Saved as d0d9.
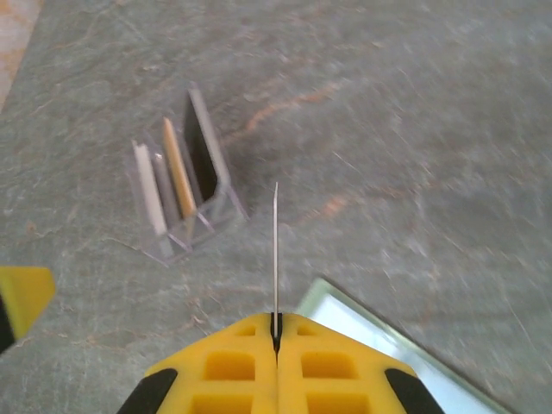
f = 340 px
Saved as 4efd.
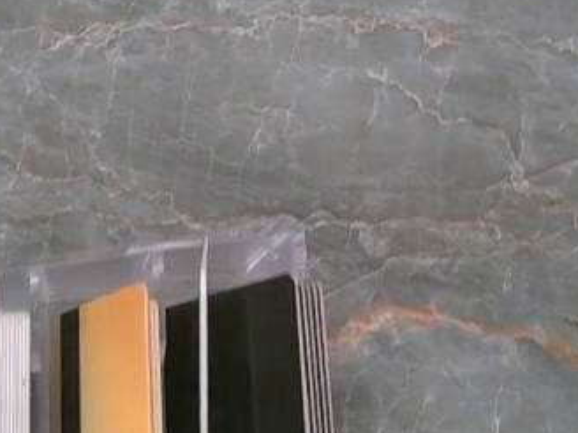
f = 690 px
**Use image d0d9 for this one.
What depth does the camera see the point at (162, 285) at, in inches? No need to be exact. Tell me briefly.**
12 inches from the camera.

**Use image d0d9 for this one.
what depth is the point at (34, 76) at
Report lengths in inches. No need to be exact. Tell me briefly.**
Its depth is about 19 inches.

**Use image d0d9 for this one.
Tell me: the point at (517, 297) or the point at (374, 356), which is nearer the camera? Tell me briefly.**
The point at (374, 356), it seems.

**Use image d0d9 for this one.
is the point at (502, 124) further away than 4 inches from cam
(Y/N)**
Y.

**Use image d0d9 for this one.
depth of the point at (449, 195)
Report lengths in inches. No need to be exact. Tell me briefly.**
Its depth is about 9 inches.

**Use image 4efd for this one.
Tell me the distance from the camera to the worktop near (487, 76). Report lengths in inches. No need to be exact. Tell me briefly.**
About 9 inches from the camera.

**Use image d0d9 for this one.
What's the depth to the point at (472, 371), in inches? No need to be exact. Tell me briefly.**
Its depth is about 8 inches.

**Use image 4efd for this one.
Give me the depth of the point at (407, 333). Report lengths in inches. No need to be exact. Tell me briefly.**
Its depth is about 8 inches.

